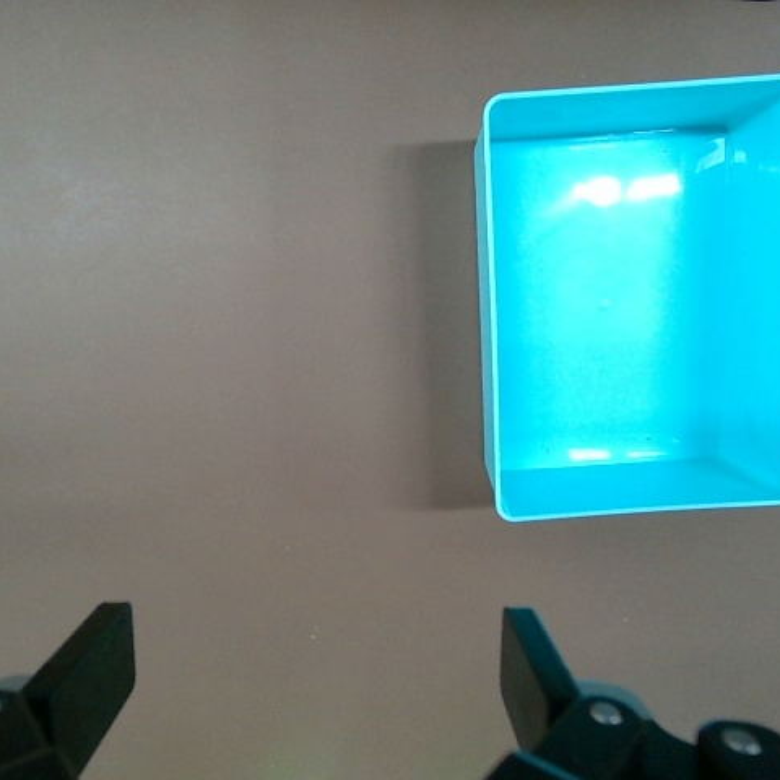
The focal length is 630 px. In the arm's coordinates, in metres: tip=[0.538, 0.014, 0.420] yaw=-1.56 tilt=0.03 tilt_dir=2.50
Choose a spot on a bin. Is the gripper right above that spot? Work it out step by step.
Bin: pixel (491, 325)
Where the gripper would land: (358, 391)
Offset right in the image: about 0.111 m
Offset up in the image: about 0.063 m
Image right, in the arm's axes = (cos(yaw), sin(yaw)) = (cos(-1.56), sin(-1.56)) = (0.011, -1.000)
Image up, in the arm's axes = (-sin(yaw), cos(yaw)) = (1.000, 0.011)
Move = offset right * image right + offset up * image up = 0.111 * (0.011, -1.000) + 0.063 * (1.000, 0.011) = (0.064, -0.110) m
New position = tip + move = (0.538, 0.014) + (0.064, -0.110) = (0.602, -0.096) m
Distance to move = sqrt(0.064^2 + (-0.110)^2) = 0.127 m
Lined up (within 0.02 m)? 0.127 >= 0.02, so no
